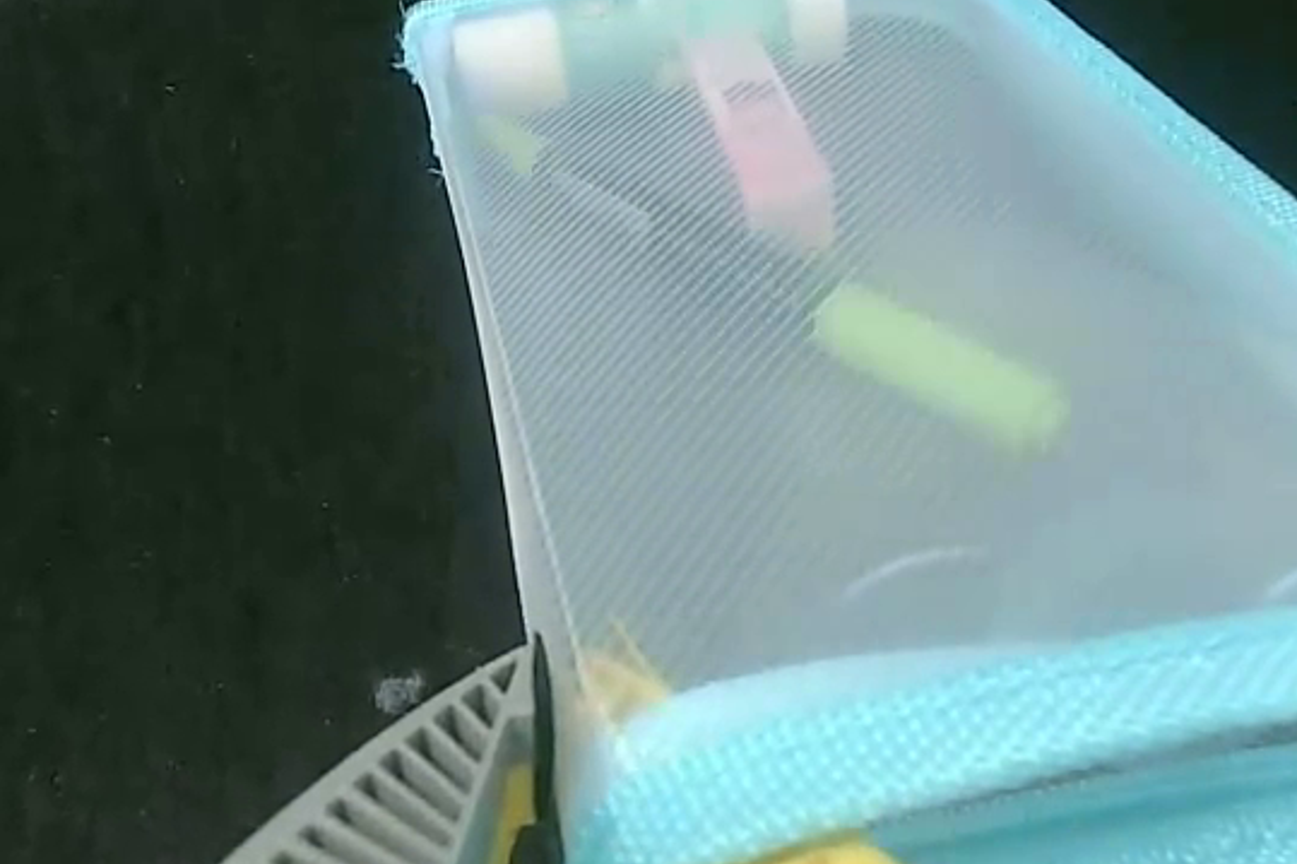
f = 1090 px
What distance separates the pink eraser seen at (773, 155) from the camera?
23 cm.
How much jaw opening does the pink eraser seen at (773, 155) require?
About 2 cm.
